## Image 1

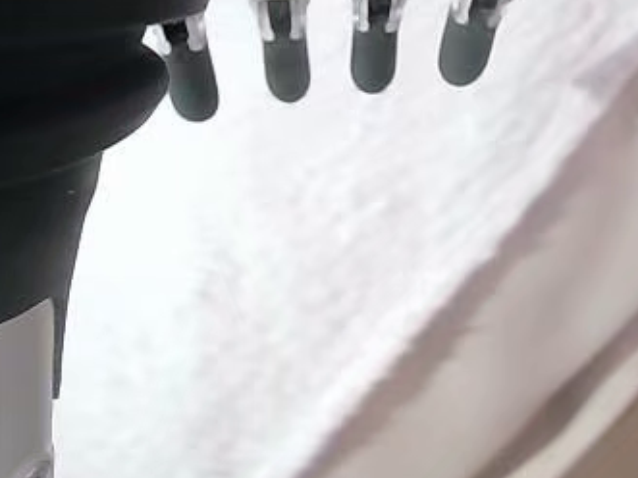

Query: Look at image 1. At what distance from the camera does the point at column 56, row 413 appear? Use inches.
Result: 11.0 in
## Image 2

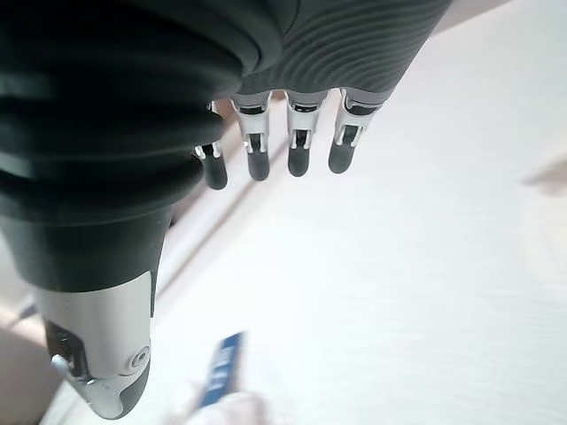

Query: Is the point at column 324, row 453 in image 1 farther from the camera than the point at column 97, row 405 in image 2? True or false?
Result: true
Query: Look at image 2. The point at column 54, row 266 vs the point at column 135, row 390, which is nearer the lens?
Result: the point at column 54, row 266
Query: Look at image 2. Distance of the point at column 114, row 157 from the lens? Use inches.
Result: 1.9 in
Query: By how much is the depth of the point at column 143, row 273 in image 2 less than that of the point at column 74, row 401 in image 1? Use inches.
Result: 8.3 in
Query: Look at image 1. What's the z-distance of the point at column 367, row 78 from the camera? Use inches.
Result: 6.5 in
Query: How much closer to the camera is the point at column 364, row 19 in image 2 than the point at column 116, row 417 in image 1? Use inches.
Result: 8.3 in
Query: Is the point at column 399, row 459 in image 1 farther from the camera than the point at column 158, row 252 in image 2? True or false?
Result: true
